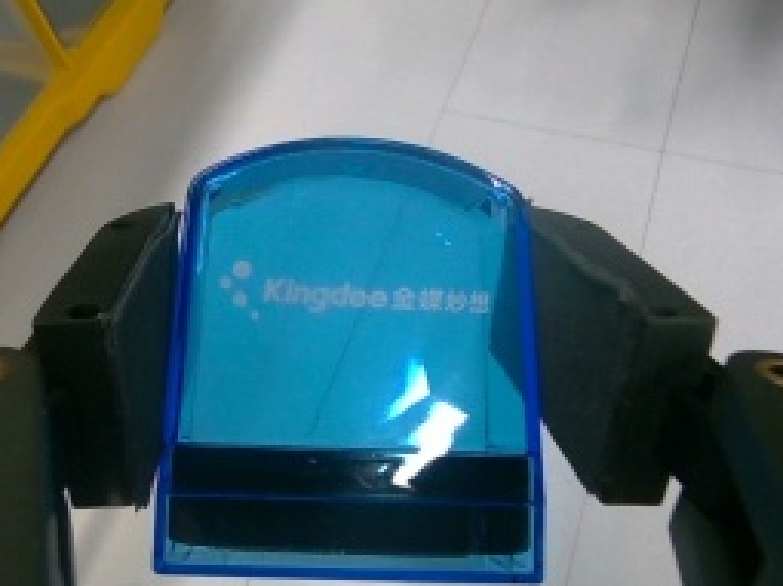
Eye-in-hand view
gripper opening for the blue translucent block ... 5.2 cm
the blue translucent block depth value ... 9.2 cm
